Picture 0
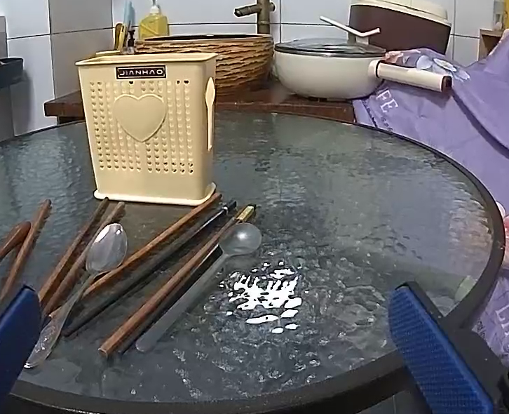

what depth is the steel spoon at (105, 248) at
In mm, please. about 337 mm
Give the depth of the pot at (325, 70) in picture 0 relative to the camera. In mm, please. about 938 mm
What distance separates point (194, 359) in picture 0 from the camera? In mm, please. about 256 mm
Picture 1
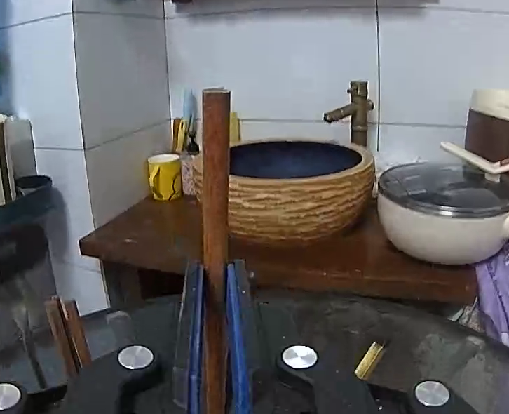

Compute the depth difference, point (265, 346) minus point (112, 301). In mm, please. about -933 mm
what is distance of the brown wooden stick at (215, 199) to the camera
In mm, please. about 121 mm
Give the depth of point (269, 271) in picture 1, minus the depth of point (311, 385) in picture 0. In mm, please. 520 mm
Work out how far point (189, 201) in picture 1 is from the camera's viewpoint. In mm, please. about 1096 mm
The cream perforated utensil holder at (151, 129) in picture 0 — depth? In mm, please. about 429 mm
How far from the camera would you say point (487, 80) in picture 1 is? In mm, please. about 956 mm
